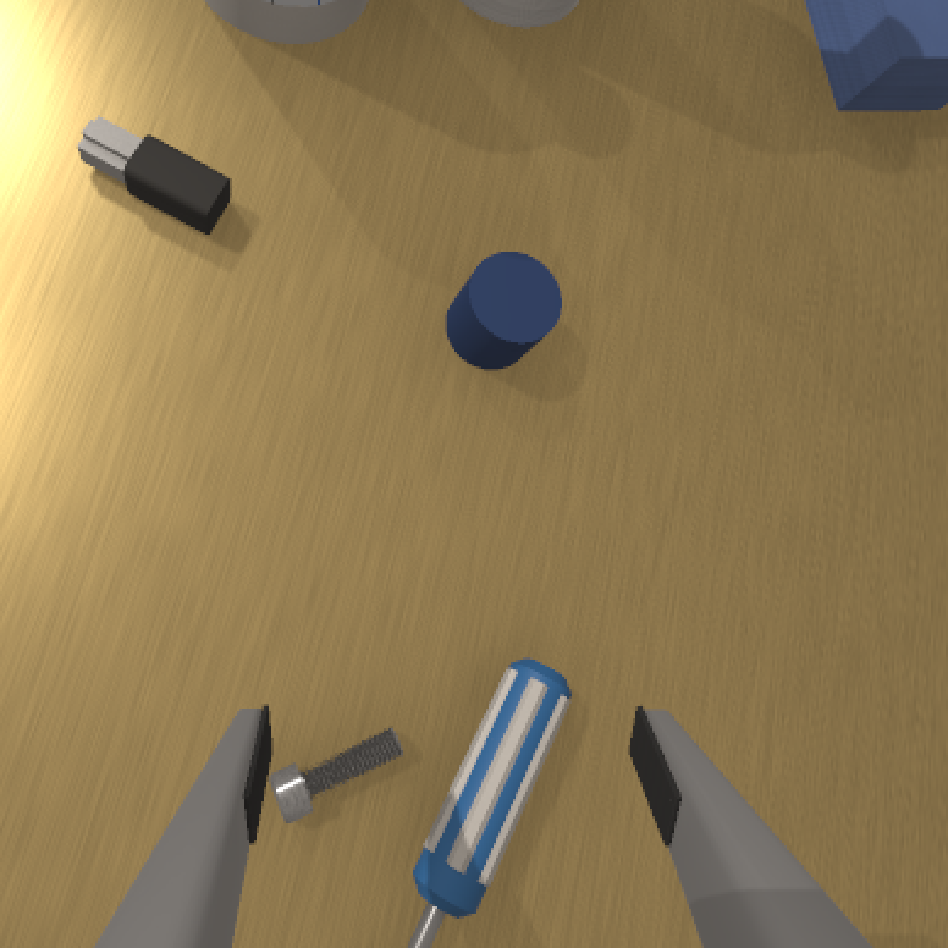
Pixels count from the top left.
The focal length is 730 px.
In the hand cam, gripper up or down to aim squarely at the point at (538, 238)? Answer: Up.
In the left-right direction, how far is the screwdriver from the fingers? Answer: Right by 1.2 centimetres.
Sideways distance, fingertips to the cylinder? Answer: Right by 2.1 centimetres.
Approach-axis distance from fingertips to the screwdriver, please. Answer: 3.5 centimetres.
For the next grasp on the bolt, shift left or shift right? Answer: Left.
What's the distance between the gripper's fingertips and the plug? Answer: 16.5 centimetres.
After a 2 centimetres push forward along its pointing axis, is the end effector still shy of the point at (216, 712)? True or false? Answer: True.
